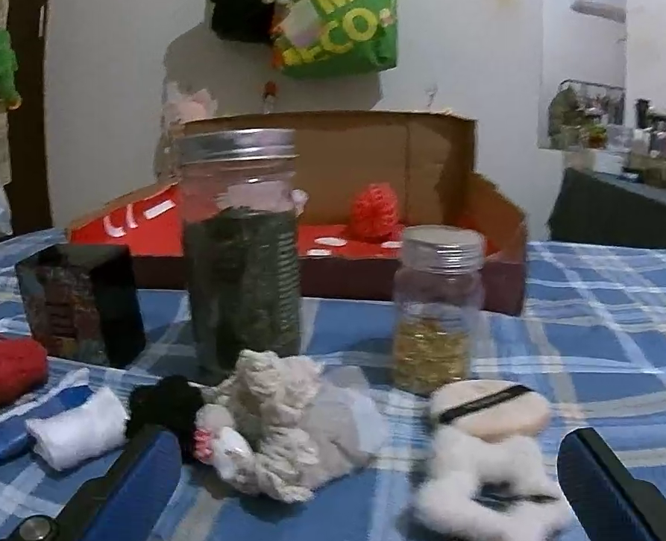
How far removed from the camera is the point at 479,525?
12.4 cm

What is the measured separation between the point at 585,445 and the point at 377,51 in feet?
3.961

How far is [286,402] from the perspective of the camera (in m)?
0.152

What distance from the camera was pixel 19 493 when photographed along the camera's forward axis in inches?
5.63

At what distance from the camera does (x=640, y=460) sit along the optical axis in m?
0.155

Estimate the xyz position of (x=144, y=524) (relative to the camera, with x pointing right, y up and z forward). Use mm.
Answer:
(-42, -54, 83)

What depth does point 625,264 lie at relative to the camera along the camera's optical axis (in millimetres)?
427

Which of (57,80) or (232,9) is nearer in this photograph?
(232,9)

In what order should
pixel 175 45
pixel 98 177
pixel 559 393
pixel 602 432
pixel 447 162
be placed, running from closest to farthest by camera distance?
pixel 602 432
pixel 559 393
pixel 447 162
pixel 175 45
pixel 98 177

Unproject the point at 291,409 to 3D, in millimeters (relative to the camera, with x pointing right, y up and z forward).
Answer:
(-15, -47, 151)

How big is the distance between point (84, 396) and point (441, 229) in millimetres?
195

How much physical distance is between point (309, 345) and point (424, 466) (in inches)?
4.76

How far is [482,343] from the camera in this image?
0.264 metres

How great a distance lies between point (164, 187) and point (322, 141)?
0.195 metres

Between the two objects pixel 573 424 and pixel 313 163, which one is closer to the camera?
pixel 573 424

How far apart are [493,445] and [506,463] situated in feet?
0.034

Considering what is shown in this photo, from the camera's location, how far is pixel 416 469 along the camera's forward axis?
0.169 m

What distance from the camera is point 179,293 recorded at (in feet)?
1.059

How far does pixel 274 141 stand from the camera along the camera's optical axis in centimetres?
19.3

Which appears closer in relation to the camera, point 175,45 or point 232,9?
point 232,9

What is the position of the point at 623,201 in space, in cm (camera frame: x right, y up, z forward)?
(64.9, 16.6, 88.3)

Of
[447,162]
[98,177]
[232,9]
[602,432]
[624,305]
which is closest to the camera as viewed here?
[602,432]

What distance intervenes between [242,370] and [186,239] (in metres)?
0.074
